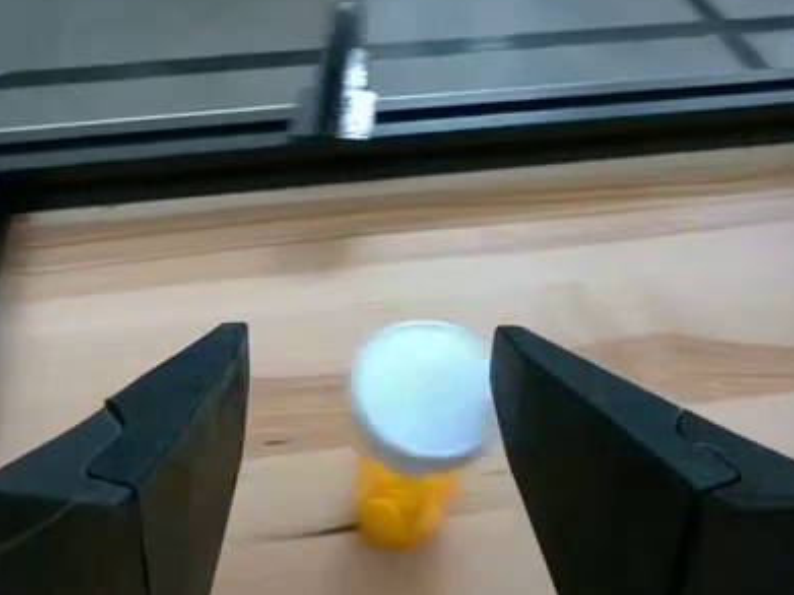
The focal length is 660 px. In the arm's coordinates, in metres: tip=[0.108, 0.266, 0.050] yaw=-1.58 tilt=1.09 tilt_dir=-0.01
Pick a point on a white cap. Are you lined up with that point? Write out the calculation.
White cap: pixel (419, 425)
Where the gripper would land if lowered vertically: (382, 371)
Error right in the image: about 0.005 m
Error up in the image: about -0.010 m
Image right, in the arm's axes = (cos(yaw), sin(yaw)) = (cos(-1.58), sin(-1.58)) = (-0.009, -1.000)
Image up, in the arm's axes = (-sin(yaw), cos(yaw)) = (1.000, -0.009)
Move = error right * image right + error up * image up = 0.005 * (-0.009, -1.000) + (-0.010) * (1.000, -0.009) = (-0.010, -0.005) m
Target = tip + move = (0.108, 0.266) + (-0.010, -0.005) = (0.098, 0.261) m
Distance to move = sqrt((-0.010)^2 + (-0.005)^2) = 0.011 m
Lined up (within 0.02 m)? 0.011 < 0.02, so yes
